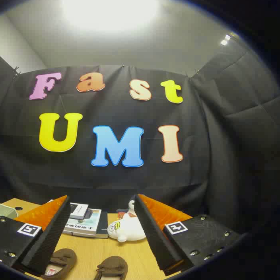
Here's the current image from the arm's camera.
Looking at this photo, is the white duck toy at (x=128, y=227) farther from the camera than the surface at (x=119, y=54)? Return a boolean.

False

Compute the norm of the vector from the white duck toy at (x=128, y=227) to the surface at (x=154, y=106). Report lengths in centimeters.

92.5

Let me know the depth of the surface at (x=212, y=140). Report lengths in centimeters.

96.2

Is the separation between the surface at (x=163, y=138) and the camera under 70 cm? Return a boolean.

False

